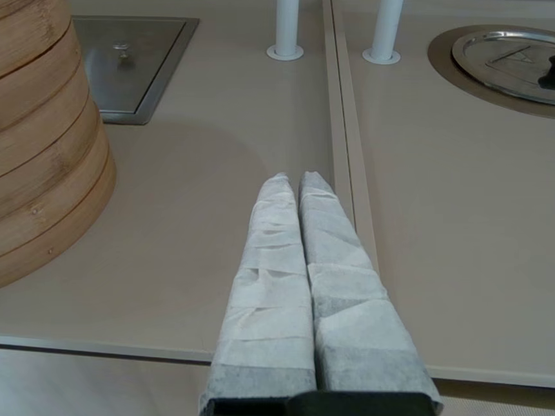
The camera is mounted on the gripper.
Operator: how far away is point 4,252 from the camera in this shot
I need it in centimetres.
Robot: approx. 28.2 cm
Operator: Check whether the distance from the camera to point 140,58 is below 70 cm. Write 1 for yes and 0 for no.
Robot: 1
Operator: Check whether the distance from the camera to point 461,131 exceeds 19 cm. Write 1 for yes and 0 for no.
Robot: 1
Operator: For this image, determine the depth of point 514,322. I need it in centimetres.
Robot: approx. 29.0 cm
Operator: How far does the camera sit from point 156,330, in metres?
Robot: approx. 0.278 m
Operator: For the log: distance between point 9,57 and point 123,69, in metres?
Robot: approx. 0.288 m
